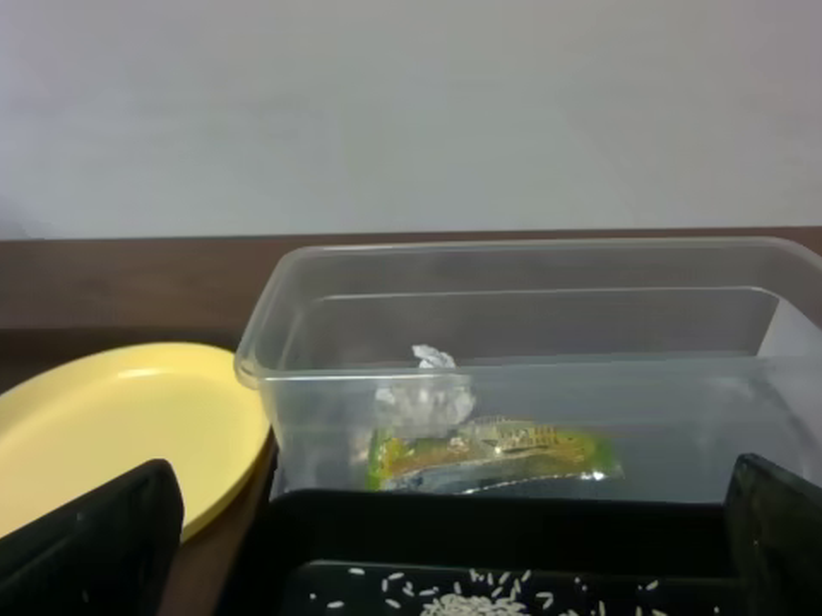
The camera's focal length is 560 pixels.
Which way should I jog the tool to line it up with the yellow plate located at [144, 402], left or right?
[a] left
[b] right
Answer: a
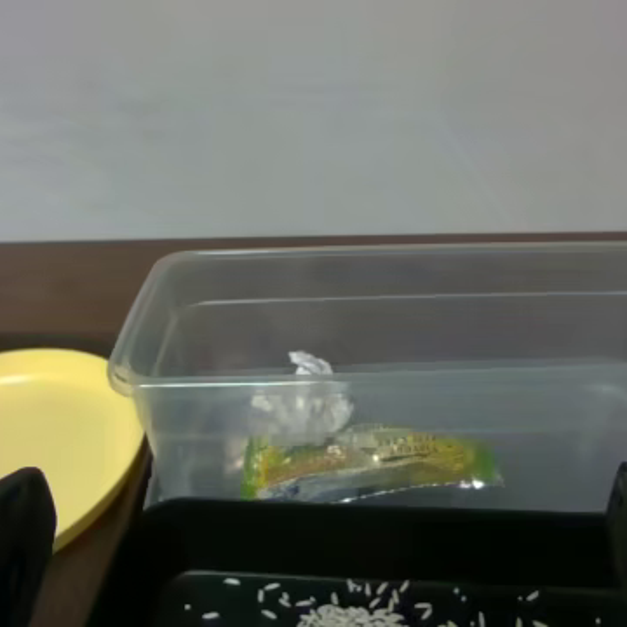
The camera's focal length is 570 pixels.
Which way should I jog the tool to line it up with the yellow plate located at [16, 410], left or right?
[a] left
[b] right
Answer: a
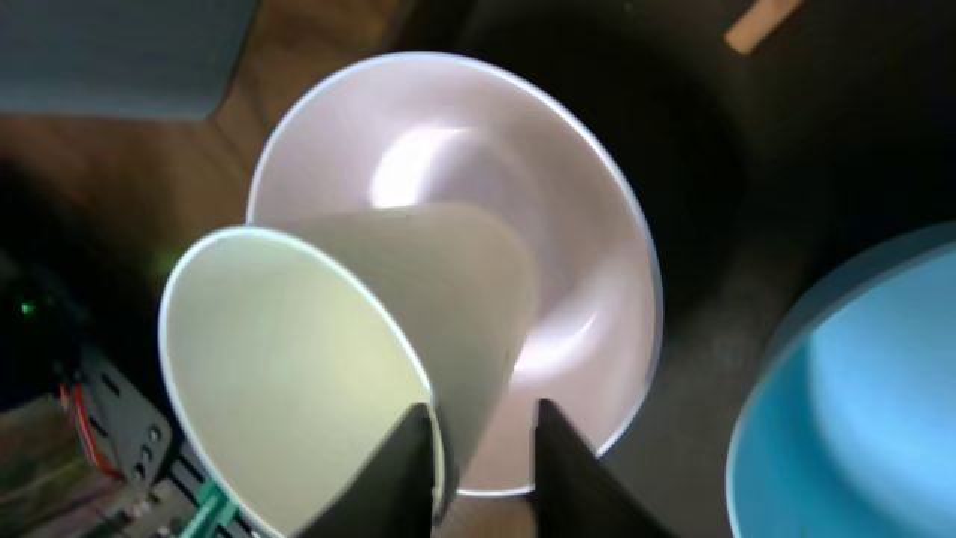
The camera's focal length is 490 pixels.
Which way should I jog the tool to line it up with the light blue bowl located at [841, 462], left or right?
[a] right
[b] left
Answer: a
